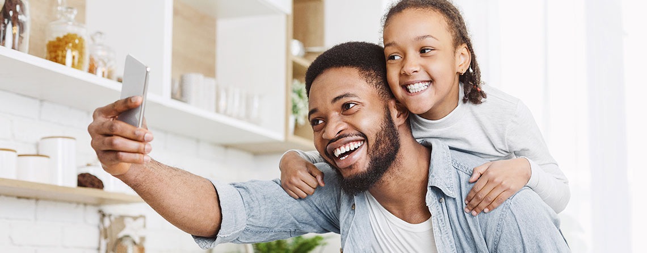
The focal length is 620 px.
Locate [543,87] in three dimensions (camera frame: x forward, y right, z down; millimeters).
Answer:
(3018, 1066, -187)

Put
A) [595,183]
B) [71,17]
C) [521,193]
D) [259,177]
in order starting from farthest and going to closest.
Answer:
[259,177] → [595,183] → [71,17] → [521,193]

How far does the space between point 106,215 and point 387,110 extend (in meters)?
1.35

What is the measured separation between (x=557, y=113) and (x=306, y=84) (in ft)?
5.76

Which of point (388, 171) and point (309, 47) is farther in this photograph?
point (309, 47)

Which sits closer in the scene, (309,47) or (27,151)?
(27,151)

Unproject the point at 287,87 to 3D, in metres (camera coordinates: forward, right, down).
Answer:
(3.04, -0.18, -0.19)

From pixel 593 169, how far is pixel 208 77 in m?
1.87

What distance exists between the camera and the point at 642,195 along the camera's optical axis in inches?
109

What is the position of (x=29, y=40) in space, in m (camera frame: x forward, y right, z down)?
(2.05, -0.97, -0.28)

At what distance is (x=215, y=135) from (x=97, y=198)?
2.75 ft

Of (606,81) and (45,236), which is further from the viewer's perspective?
(606,81)

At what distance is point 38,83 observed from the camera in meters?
1.93

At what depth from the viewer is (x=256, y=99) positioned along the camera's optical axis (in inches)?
116

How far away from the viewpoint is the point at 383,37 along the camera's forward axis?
1.58 metres

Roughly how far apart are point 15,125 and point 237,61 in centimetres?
128

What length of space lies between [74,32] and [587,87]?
223cm

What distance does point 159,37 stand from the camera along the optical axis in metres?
2.26

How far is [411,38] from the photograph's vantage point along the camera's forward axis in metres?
1.49

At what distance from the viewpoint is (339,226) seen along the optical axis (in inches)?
68.1

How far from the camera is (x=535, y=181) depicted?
4.63 feet

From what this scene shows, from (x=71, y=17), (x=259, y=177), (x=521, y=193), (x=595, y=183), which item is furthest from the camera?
(x=259, y=177)

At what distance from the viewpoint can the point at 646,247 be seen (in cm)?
274
